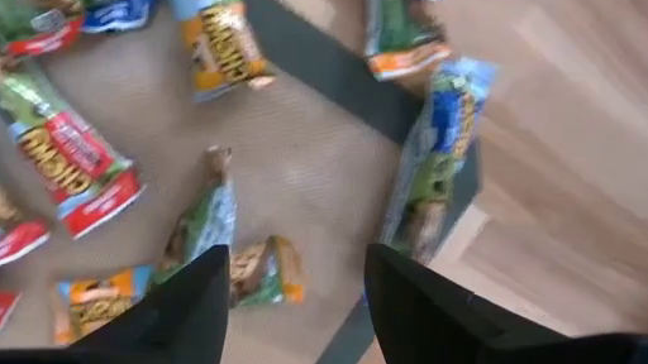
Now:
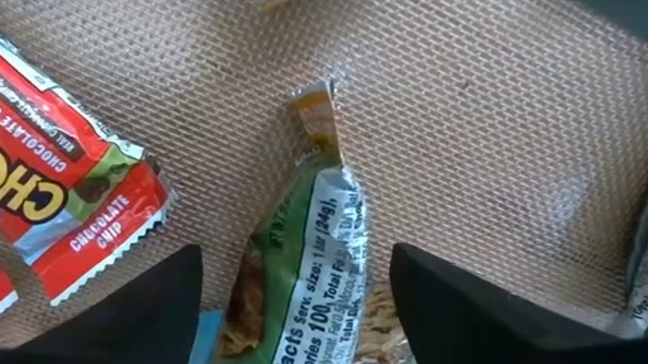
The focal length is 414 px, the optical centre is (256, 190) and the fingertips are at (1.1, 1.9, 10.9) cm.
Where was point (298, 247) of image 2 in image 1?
[203, 220]
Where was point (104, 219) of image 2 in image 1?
[106, 197]
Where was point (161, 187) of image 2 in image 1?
[138, 183]
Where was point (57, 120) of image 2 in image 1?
[92, 146]
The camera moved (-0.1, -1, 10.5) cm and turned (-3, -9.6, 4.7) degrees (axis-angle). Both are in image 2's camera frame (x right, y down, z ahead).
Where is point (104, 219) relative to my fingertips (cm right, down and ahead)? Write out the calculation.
In image 1: (106, 197)
Lens distortion: small
Corrected for the turn = (106, 197) rotated by (3, 9.6, -4.7) degrees = (181, 184)
Disparity in x = 181 − 104 = 77 px
Pixels from centre = 181 − 256 = -75 px
Depth = (focal length × move right − pixels from centre × move ahead) ÷ disparity = (414 × (-0.1) − (-75) × 10.5) ÷ 77 = (-41.4 − (-787.5)) ÷ 77 = 746.1 ÷ 77 = 9.7 cm
Right of the camera = (x − centre x) × depth ÷ focal length = (104 − 256) × 9.7 ÷ 414 = -3.6 cm
Down from the camera = (y − centre y) × depth ÷ focal length = (219 − 190) × 9.7 ÷ 414 = 0.7 cm
From the fingertips = (right, down, depth) − fingertips = (-3.6, 0.7, 9.7) − (1.1, 1.9, 10.9) = (-4.7, -1.2, -1.2) cm
Between the fingers? maybe
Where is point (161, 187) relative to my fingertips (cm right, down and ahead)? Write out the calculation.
In image 1: (138, 183)
Lens distortion: small
Corrected for the turn = (138, 183) rotated by (3, 9.6, -4.7) degrees = (209, 168)
Disparity in x = 209 − 161 = 48 px
Pixels from centre = 209 − 256 = -47 px
Depth = (focal length × move right − pixels from centre × move ahead) ÷ disparity = (414 × (-0.1) − (-47) × 10.5) ÷ 48 = (-41.4 − (-493.5)) ÷ 48 = 452.1 ÷ 48 = 9.4 cm
Right of the camera = (x − centre x) × depth ÷ focal length = (161 − 256) × 9.4 ÷ 414 = -2.2 cm
Down from the camera = (y − centre y) × depth ÷ focal length = (187 − 190) × 9.4 ÷ 414 = -0.1 cm
From the fingertips = (right, down, depth) − fingertips = (-2.2, -0.1, 9.4) − (1.1, 1.9, 10.9) = (-3.3, -2.0, -1.5) cm
Between the fingers? no
